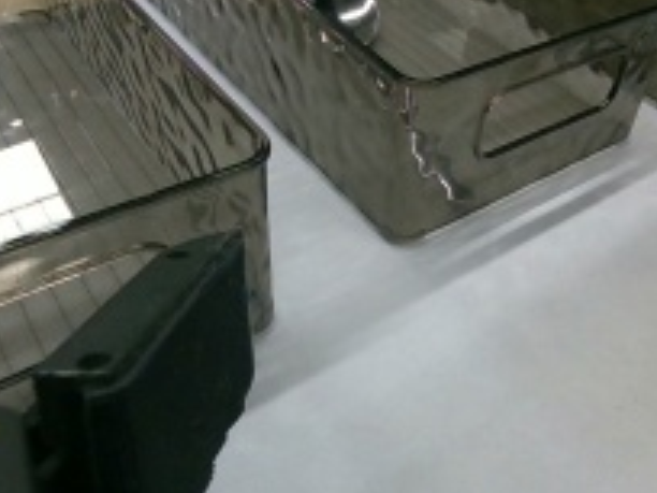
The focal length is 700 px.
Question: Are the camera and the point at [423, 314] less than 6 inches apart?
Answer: nope

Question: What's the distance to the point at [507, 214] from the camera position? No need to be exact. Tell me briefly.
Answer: Close to 12 inches.

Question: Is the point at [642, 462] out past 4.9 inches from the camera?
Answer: yep

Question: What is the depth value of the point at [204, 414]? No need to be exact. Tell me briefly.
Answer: Somewhere near 3 inches.

